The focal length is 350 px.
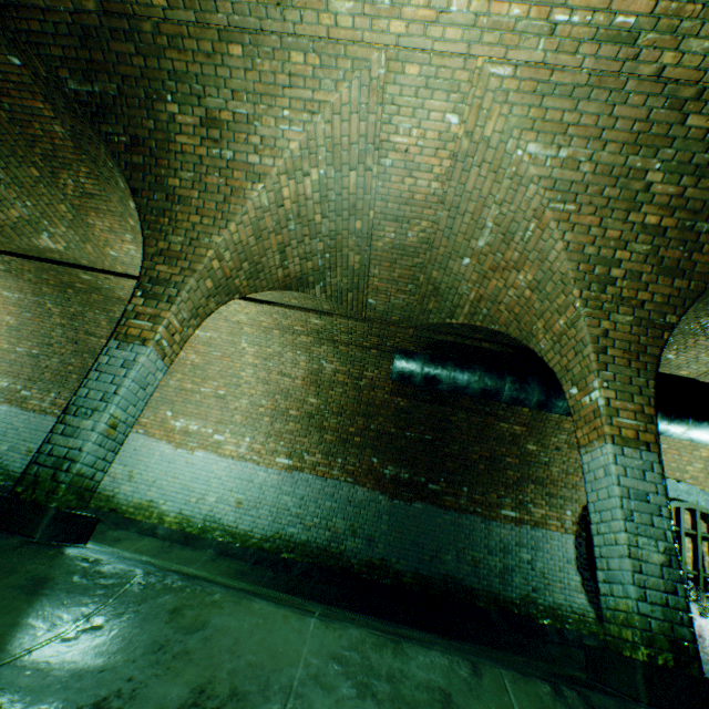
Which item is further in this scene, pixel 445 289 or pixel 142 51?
pixel 445 289

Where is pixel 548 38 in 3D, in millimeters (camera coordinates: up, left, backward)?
(2553, -1569, -2861)

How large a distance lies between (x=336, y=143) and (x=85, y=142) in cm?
348

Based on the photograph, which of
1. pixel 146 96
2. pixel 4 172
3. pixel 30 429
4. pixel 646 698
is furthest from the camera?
pixel 30 429

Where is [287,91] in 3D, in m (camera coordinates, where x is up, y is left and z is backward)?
(2.67, 0.68, -3.60)

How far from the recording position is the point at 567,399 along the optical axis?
13.1ft

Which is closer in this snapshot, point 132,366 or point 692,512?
point 132,366

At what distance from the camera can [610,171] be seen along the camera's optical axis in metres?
3.46

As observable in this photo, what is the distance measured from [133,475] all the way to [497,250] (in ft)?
27.7

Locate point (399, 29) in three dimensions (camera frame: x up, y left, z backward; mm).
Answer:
(2766, -382, -3016)

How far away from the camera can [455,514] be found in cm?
753

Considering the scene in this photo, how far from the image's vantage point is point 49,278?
785 cm

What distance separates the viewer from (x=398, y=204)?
14.9ft

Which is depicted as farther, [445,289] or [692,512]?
[692,512]

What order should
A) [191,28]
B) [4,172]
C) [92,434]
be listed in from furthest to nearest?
[4,172] > [191,28] > [92,434]

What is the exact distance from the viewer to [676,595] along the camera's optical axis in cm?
268

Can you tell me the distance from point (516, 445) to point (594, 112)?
648cm

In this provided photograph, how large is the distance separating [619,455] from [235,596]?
339cm

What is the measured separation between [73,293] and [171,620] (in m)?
8.76

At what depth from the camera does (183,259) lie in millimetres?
4098

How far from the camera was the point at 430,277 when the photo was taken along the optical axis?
17.9ft

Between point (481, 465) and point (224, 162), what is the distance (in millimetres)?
7459

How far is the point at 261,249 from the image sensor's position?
466 centimetres
